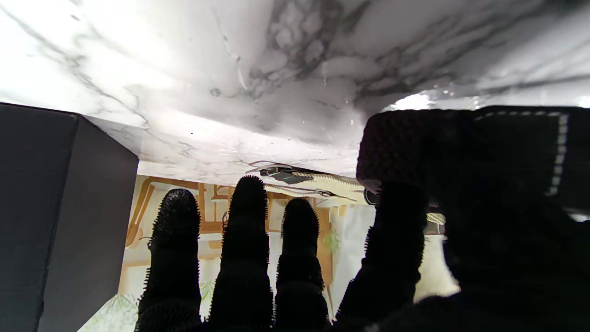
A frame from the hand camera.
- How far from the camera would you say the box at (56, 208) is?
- Depth: 14.3cm.
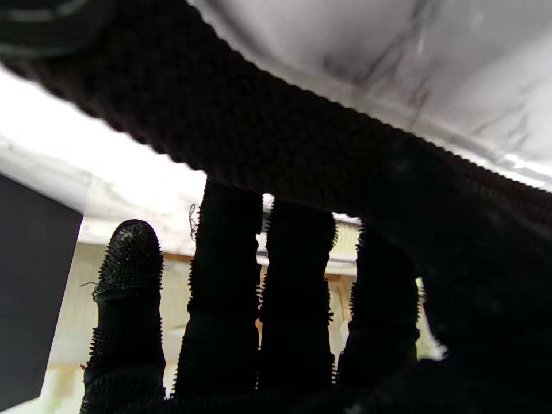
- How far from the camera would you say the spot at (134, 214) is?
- Depth: 26.0cm.
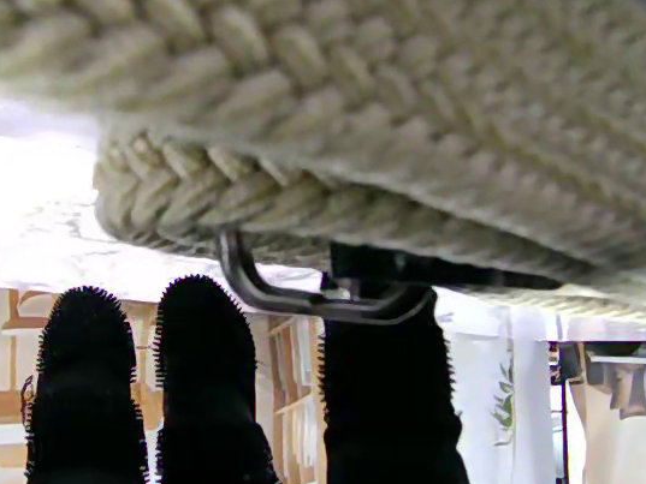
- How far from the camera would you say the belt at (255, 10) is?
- Depth: 4.6cm.
